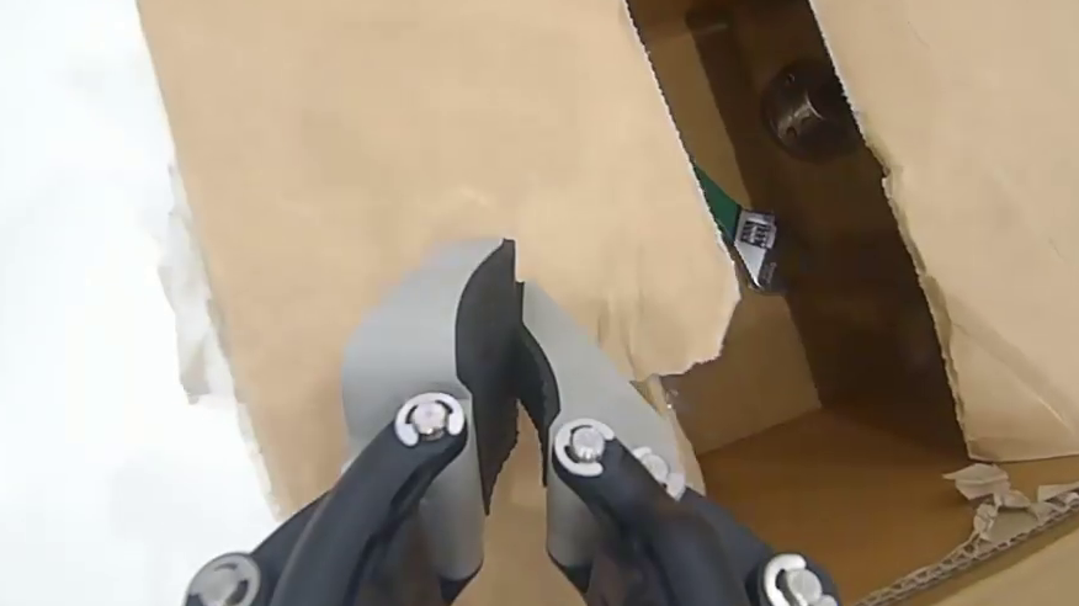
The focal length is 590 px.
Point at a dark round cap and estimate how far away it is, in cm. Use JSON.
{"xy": [795, 113], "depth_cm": 31.0}
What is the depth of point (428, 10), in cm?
15.1
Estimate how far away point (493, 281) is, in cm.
11.1
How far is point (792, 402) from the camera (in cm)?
30.6
